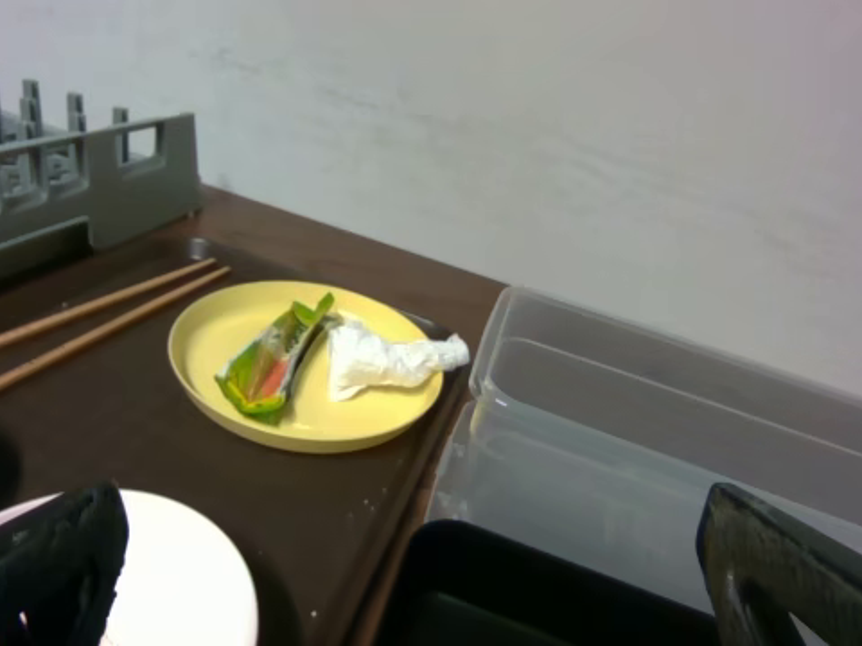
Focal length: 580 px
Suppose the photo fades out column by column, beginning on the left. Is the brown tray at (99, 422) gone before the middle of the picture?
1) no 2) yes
2
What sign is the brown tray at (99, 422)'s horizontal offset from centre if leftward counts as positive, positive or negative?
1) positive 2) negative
1
